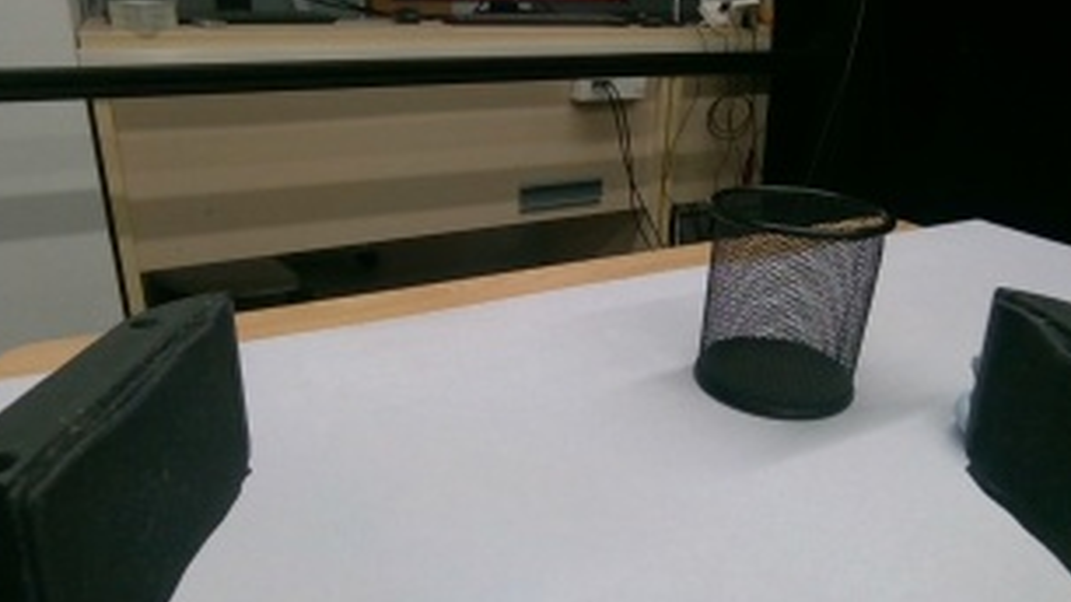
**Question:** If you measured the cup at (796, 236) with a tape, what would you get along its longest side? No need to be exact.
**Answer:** 0.12 m.

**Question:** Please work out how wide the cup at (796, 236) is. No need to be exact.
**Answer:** 0.07 m.

